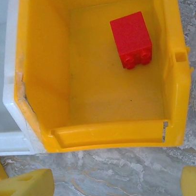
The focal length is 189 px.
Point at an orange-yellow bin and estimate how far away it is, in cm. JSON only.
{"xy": [105, 134], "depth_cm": 15.8}
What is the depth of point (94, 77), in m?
0.208
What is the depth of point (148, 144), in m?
0.156
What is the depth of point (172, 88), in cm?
12.8
